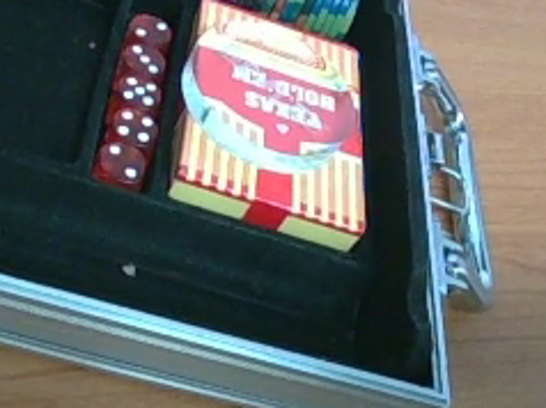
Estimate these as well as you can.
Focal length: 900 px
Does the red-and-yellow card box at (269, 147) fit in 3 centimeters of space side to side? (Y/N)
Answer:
N
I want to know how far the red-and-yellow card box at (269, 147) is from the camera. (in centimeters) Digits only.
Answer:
29.5
